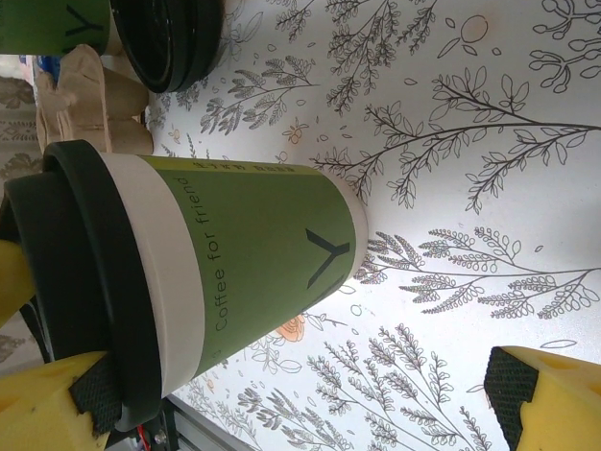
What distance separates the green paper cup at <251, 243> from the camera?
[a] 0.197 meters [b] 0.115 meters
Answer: [b] 0.115 meters
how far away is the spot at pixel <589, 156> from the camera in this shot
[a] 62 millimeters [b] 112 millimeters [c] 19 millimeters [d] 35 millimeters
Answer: [b] 112 millimeters
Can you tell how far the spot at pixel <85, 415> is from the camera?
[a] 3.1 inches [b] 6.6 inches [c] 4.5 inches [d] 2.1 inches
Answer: [a] 3.1 inches
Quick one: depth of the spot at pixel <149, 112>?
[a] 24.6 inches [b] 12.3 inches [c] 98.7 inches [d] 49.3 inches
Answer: [b] 12.3 inches
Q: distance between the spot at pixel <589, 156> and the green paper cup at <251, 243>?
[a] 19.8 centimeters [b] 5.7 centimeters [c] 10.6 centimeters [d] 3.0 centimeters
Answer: [c] 10.6 centimeters
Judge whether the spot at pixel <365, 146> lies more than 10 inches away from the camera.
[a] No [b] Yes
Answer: [a] No
